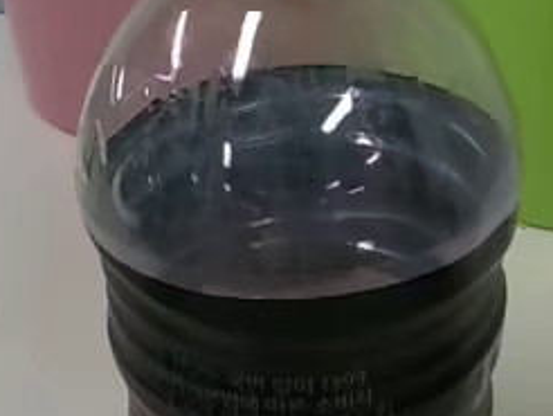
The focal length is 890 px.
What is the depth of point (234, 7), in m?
0.114
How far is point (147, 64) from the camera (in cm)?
12.1
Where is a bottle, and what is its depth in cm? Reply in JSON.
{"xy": [300, 208], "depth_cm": 11.4}
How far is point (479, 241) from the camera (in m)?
0.123
